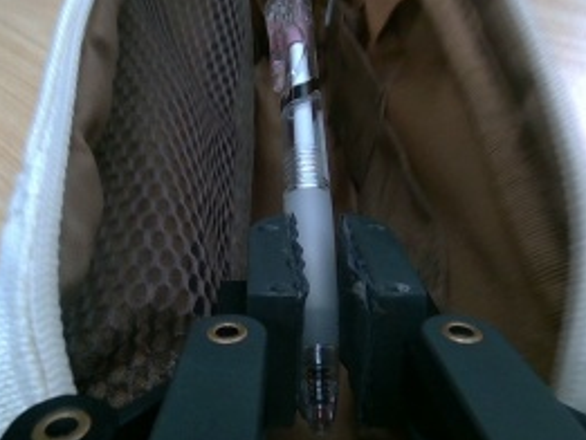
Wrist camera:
> Tell me if the point at (16,142) is nearer to the camera than 30 cm.
yep
> In this photo, does the point at (284,405) lie less than 10 cm from the point the shot was taken from?
yep
> Estimate the distance from the camera to the point at (308,167).
Looks like 10.7 cm.
> For the log: distance between the point at (16,142) and the point at (284,405)?
I'd say 20.6 cm.
> Report the depth value at the point at (266,310).
Approximately 7.4 cm.
> which of the point at (221,364) and the point at (358,241) does the camera see from farther away
Probably the point at (358,241).
